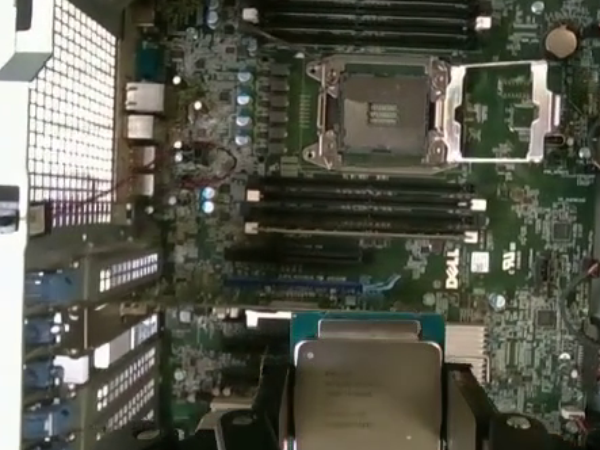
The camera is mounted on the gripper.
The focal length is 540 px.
The spot at pixel [224, 122] is how far from the camera, in cm?
Estimated at 35.8 cm.
Give me the depth of the cpu at pixel [366, 400]. Answer in cm.
I'd say 15.5 cm.
Which of the spot at pixel [331, 163] and the spot at pixel [7, 16] is at the greater distance from the camera?
The spot at pixel [331, 163] sits farther back.
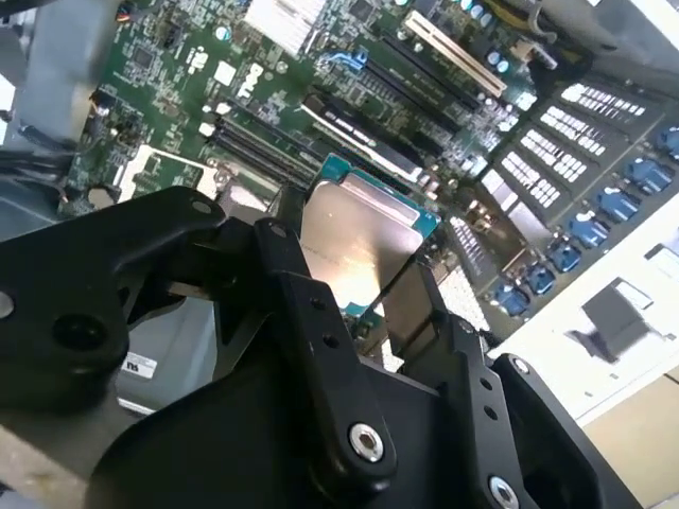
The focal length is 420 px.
The cpu at pixel [360, 237] is how far from the camera, in cm?
Estimated at 14.1 cm.
Give me the depth of the spot at pixel [646, 455]. Answer in cm.
I'd say 205.1 cm.
Which of the spot at pixel [73, 250] and the spot at pixel [197, 259] is at the greater distance from the camera?
The spot at pixel [197, 259] sits farther back.
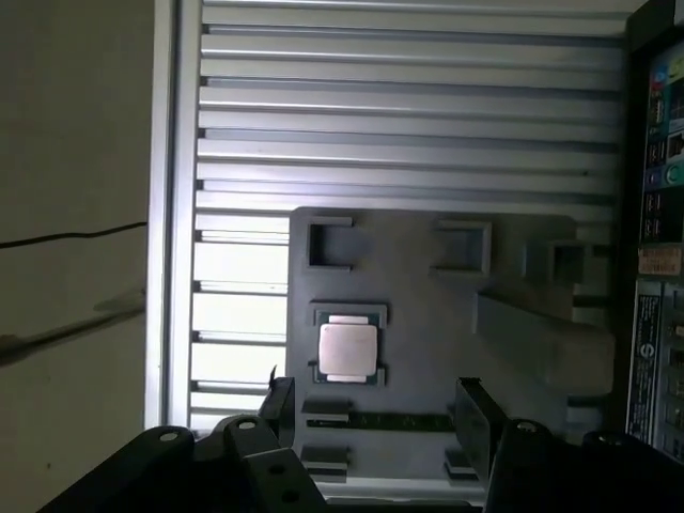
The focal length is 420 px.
The grey fixture plate at pixel [428, 322] is how far from the camera, in cm?
Estimated at 32.2 cm.
Give me the depth of the cpu at pixel [350, 348]. Answer in cm.
I'd say 30.8 cm.
Which of the spot at pixel [80, 243] and the spot at pixel [371, 17] is at the greater distance from the camera?
The spot at pixel [80, 243] sits farther back.
